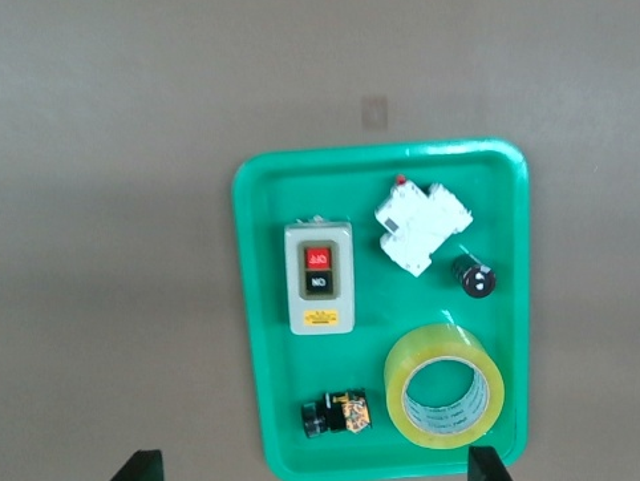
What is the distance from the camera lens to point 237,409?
1.733ft

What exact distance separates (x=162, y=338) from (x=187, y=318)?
1.33 inches

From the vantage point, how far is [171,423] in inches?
21.00

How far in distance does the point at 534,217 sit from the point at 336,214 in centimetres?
18.8

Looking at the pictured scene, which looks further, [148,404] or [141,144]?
[148,404]

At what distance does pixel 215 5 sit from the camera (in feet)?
1.50

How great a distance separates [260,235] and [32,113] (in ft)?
0.76

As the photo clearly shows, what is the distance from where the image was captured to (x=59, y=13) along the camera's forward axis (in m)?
0.46

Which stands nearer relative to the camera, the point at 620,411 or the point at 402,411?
the point at 402,411

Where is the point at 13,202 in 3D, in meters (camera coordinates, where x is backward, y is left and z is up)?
(-0.497, 0.285, 0.035)

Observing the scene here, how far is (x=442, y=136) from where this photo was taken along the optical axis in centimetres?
46.9

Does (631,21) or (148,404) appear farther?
(148,404)

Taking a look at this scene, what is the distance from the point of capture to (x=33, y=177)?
0.49m

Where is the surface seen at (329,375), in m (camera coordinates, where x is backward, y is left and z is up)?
(-0.517, -0.010, -0.137)

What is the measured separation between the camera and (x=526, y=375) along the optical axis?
48.1 cm

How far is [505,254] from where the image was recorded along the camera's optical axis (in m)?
0.47

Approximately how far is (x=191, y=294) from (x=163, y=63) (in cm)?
21.2

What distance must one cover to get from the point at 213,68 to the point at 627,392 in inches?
20.47

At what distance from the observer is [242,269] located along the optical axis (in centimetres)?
47.2

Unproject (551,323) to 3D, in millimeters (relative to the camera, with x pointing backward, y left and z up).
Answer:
(-499, -233, -83)

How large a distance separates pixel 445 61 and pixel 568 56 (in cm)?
11.1
